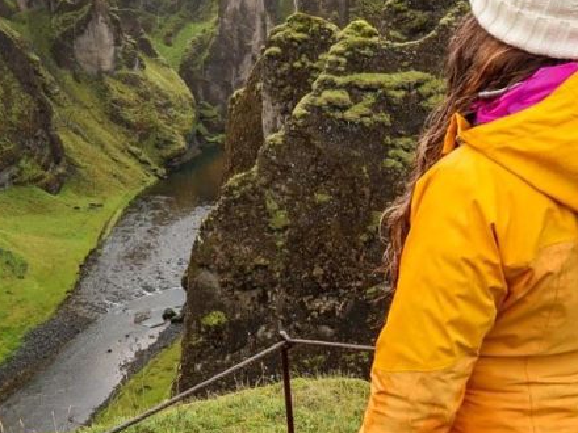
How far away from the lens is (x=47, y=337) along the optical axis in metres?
42.9

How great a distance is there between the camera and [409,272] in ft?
7.87

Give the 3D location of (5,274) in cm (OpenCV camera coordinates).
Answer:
(-1825, 376, 4921)

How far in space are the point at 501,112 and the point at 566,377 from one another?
83 centimetres

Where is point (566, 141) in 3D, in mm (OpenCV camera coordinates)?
(765, -211, 2215)

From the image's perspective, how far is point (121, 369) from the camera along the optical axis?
128 ft

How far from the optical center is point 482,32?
2.73 metres

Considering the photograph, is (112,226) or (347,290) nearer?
(347,290)

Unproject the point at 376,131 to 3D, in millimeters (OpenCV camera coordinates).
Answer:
(1877, -1852, 17097)

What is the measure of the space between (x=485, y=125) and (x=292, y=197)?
1535cm

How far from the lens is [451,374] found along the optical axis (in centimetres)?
235

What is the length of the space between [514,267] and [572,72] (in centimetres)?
64

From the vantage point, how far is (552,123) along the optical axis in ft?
7.33

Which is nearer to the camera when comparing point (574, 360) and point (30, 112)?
point (574, 360)

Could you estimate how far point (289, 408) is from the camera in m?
4.37

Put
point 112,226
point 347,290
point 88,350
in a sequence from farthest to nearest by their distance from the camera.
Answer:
point 112,226 → point 88,350 → point 347,290

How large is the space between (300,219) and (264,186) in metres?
1.16

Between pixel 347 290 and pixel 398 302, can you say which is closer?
pixel 398 302

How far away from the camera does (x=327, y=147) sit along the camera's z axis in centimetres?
1728

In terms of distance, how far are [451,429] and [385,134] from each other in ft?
48.5

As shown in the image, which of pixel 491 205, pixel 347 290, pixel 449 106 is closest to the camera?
pixel 491 205

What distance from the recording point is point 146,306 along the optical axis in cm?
4766

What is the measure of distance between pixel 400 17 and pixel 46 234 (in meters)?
42.6
